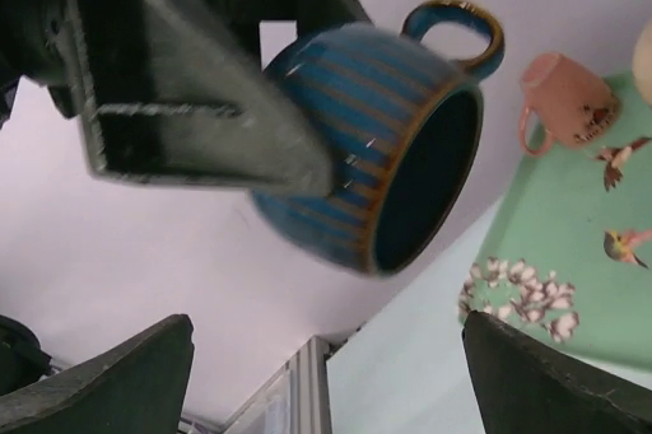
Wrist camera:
Which horizontal direction in the frame leads the blue-patterned cup to the flowered tray located at (604, 259)?
Answer: Right
Is the salmon mug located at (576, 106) over 200 millimetres across?
Answer: No
With the gripper camera fixed, should the salmon mug be shifted right or left to centre it horizontally?
Answer: Left
Toward the blue-patterned cup: does the salmon mug go closer to the camera or farther from the camera?
Answer: Closer
From where the camera sits, is the blue-patterned cup closer or farther than the flowered tray located at (604, 259)?
Answer: Closer
Moving the flowered tray located at (604, 259) toward the blue-patterned cup: up or down, as seen in the picture?
Answer: Up
Direction in the image for moving the salmon mug to the flowered tray located at (604, 259)? Answer up or down.
Answer: Down
